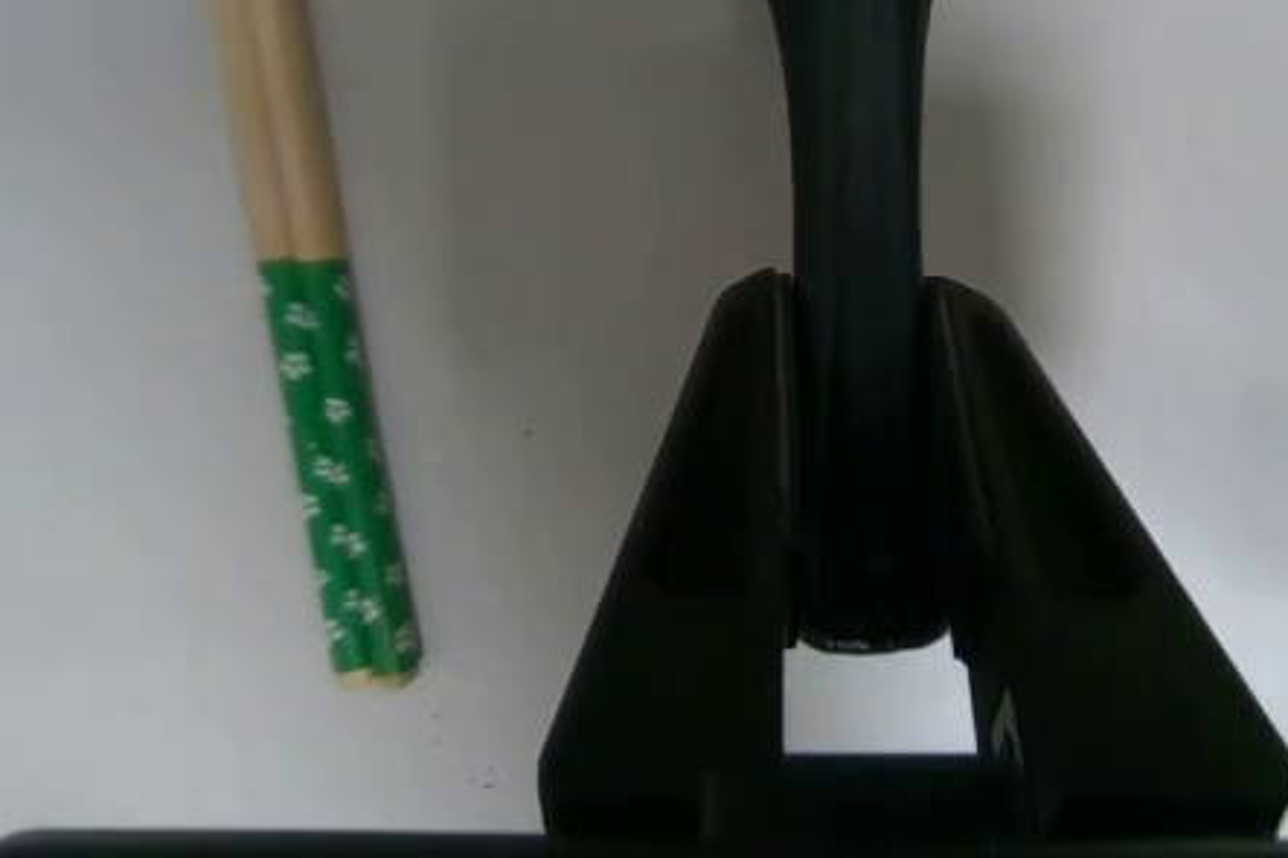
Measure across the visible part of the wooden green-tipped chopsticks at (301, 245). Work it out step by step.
Physical size ≈ 1.6 cm
Edges: (253, 254), (344, 238)
Size in pixels = √((344 - 253)² + (254 - 238)²) = 92 px
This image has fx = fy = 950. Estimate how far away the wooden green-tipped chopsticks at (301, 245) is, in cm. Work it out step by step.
Distance from the camera = focal length × physical size / size in pixels = 950 × 1.6 / 92 = 16.5 cm
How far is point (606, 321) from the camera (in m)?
0.174
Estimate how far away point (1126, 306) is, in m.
0.172
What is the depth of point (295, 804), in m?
0.187
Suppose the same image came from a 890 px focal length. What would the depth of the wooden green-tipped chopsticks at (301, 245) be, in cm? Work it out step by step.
Distance from the camera = focal length × physical size / size in pixels = 890 × 1.6 / 92 = 15.5 cm
